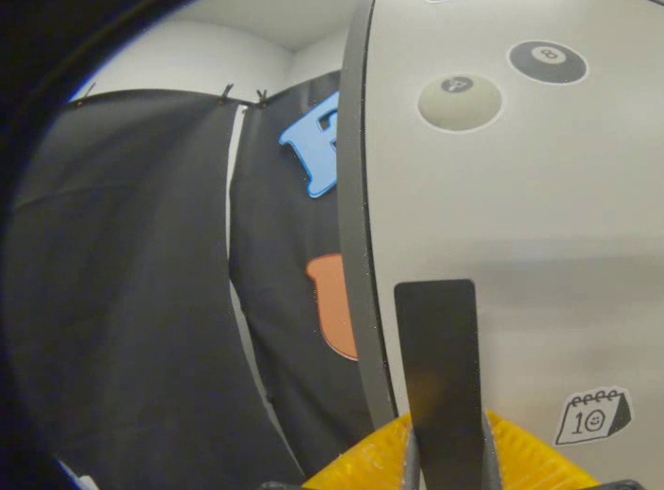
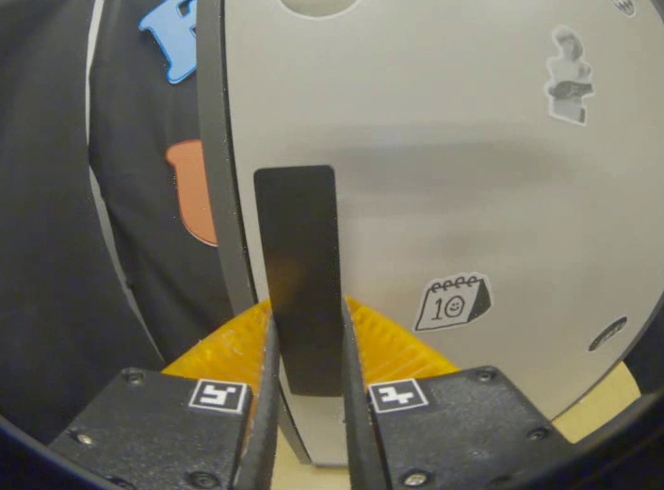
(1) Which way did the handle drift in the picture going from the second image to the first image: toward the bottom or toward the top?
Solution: Toward the bottom.
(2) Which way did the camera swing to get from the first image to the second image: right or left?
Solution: Right.
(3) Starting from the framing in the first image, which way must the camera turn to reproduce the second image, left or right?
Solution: Right.
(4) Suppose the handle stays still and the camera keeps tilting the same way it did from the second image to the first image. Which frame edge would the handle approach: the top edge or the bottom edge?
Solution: The bottom edge.
